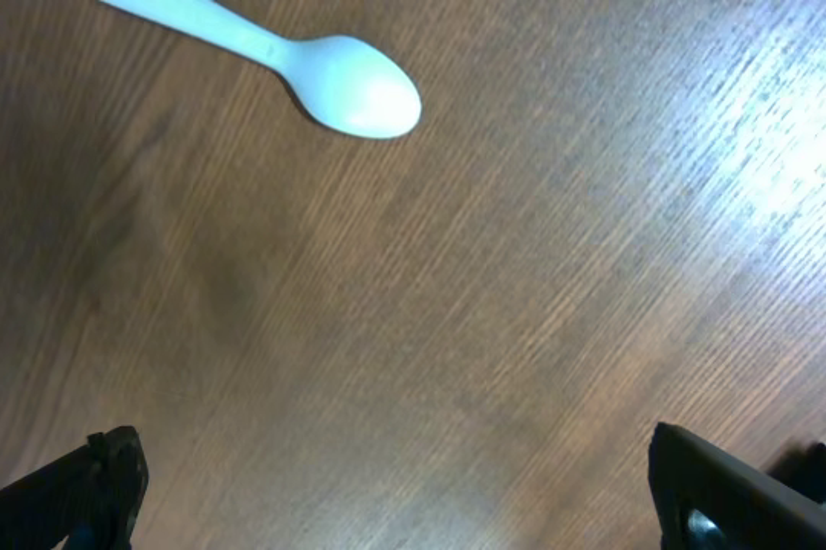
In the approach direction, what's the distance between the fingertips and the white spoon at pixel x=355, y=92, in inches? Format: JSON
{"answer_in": 5}
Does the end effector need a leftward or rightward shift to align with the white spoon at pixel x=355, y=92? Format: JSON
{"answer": "left"}
